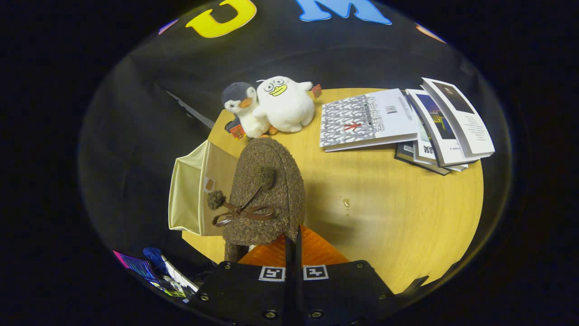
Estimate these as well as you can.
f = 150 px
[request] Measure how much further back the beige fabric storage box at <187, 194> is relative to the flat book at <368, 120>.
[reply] 8.2 centimeters
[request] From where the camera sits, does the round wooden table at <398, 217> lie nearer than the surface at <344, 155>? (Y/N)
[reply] Y
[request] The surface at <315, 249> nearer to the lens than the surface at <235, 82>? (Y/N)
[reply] Y
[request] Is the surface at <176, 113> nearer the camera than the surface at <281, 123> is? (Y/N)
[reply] N
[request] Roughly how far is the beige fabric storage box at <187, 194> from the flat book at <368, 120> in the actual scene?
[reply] 57.4 centimeters
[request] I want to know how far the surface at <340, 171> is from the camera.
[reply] 34.9 centimeters
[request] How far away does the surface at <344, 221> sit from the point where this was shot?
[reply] 29.4 centimeters
